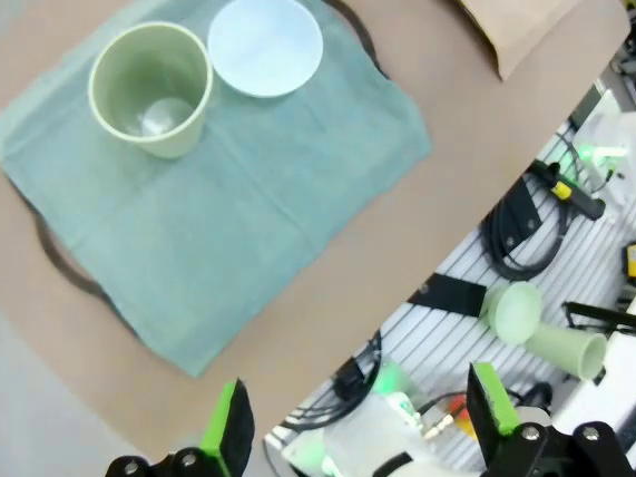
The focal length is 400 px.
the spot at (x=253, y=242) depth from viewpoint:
414 mm
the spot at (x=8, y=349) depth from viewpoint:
998 mm
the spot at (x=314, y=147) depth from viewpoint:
432 mm
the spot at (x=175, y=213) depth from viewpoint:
400 mm
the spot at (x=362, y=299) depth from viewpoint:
470 mm
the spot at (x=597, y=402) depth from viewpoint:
711 mm
